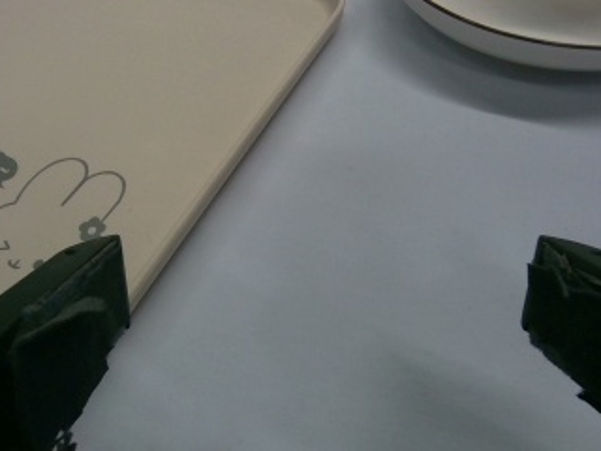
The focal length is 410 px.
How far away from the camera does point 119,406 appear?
13.0cm

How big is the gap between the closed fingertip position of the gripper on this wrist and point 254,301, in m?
0.044

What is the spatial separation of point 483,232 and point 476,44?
86mm

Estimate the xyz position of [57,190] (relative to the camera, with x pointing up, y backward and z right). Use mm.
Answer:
(15, -177, -108)

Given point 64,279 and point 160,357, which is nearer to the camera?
point 64,279

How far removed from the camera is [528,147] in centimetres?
17.3

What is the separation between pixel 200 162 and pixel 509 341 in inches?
5.39

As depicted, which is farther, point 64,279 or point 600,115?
point 600,115

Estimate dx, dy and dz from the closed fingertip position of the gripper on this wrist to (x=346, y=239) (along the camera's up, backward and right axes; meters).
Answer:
(0.003, -0.044, 0.012)

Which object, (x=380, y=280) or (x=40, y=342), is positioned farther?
(x=380, y=280)

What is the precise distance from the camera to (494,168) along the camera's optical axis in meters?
0.169

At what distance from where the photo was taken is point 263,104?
19.4cm

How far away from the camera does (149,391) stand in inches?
5.18

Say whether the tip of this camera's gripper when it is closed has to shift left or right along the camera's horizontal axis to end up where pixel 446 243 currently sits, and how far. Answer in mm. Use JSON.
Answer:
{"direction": "right", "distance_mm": 49}

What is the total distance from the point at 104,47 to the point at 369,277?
20.1 cm

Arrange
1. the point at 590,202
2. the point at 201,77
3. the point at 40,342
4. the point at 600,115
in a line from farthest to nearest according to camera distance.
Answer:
1. the point at 201,77
2. the point at 600,115
3. the point at 590,202
4. the point at 40,342

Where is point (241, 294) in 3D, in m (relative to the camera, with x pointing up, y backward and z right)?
(-0.025, -0.147, -0.022)

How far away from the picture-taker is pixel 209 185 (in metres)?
0.165

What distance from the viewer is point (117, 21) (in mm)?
243

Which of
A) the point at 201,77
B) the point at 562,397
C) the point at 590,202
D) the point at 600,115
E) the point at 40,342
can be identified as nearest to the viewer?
the point at 40,342

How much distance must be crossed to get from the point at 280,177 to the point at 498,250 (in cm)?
8.9

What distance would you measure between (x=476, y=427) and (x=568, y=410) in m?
0.028

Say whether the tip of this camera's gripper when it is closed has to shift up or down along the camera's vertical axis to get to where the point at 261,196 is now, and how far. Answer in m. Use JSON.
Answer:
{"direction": "up", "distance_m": 0.021}

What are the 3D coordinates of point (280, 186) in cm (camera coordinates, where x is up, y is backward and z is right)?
(1.6, -17.1, -0.8)

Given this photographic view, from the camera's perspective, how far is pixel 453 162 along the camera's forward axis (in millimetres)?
172

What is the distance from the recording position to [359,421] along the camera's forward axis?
0.406ft

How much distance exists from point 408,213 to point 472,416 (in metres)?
0.073
